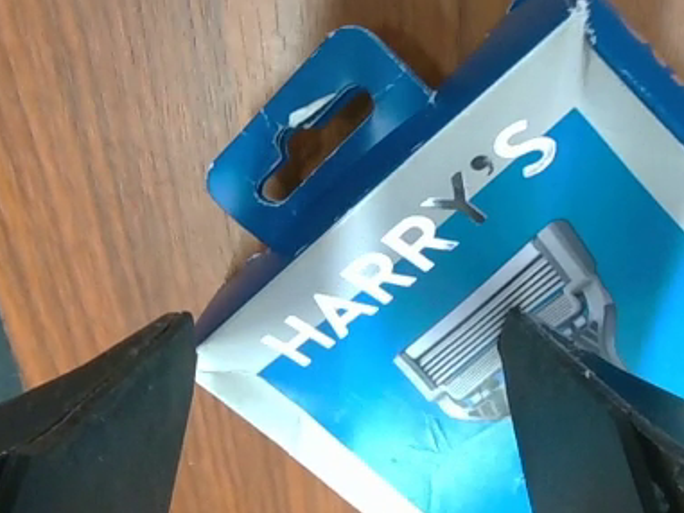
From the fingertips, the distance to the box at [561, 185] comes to two inches.
